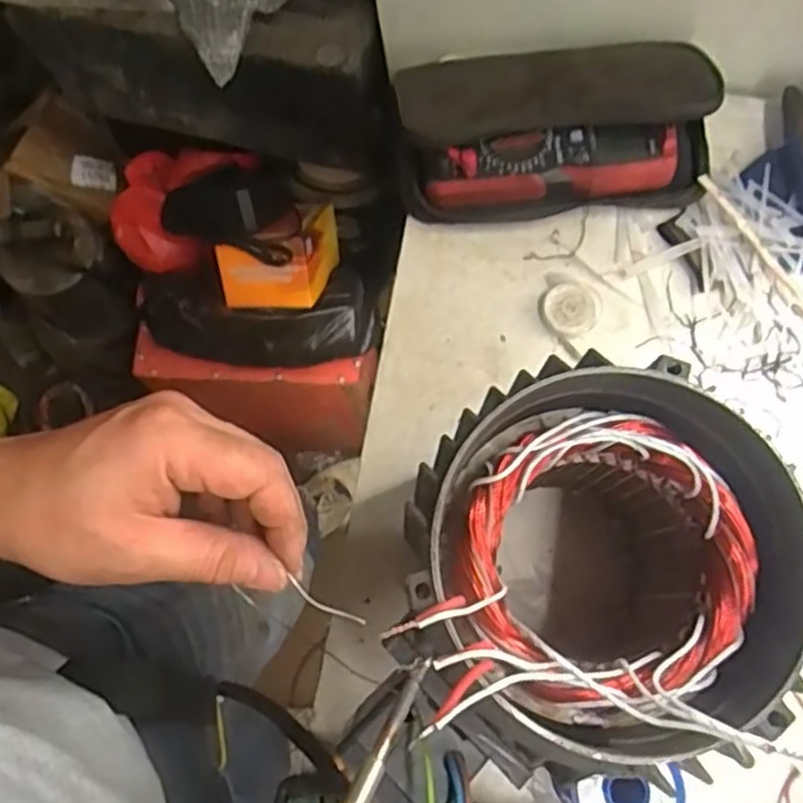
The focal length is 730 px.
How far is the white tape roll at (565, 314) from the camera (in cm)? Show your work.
Edge pixels: (538, 310), (600, 310)
Actual span ≈ 4.6 cm
Apparent span = 600 - 538 = 62 px
Distance from the camera = focal length × actual span / apparent span = 730 × 4.6 / 62 = 54.2 cm
